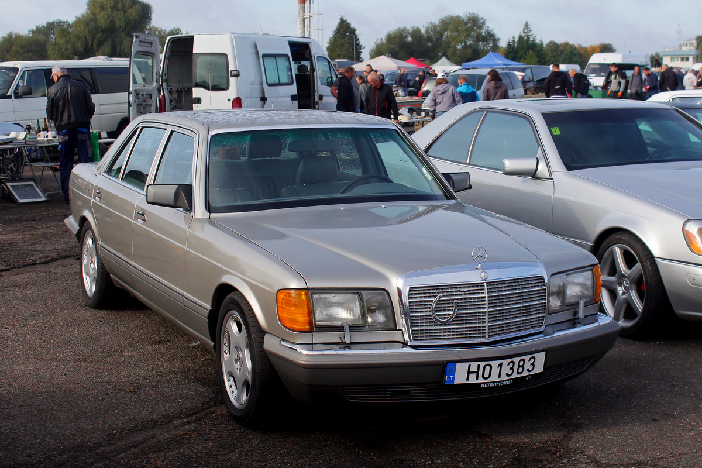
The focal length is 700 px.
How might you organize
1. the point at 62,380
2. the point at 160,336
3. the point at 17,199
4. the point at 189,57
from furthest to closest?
1. the point at 189,57
2. the point at 17,199
3. the point at 160,336
4. the point at 62,380

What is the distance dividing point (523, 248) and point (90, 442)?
2.19 m

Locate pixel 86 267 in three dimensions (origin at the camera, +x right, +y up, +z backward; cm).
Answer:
(-210, -27, -558)

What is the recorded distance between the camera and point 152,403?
144 inches

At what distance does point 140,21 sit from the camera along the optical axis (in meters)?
70.6

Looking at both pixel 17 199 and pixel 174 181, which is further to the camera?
pixel 17 199

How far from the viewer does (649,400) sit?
3.65 meters

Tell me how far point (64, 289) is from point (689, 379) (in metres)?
4.83

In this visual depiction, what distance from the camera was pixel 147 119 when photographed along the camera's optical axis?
4.99 meters

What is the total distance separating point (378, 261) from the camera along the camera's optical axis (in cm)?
306

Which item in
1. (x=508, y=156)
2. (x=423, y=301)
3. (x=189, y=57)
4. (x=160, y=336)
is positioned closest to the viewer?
(x=423, y=301)

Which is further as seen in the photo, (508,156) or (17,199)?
(17,199)

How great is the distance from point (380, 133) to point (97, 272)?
7.86ft

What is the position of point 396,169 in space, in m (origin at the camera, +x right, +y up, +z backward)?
(0.29, 0.41, -4.48)

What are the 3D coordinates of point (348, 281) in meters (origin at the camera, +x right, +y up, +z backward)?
(-0.01, -0.20, -2.95)

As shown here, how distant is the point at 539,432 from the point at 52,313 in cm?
378

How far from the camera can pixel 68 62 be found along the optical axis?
1549cm

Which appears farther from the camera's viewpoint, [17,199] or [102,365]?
[17,199]

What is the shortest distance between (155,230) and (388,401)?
75.5 inches

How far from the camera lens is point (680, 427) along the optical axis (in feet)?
10.9

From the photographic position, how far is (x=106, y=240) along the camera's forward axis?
5.03m

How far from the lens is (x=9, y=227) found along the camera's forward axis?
883 cm

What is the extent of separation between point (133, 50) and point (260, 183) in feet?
33.0
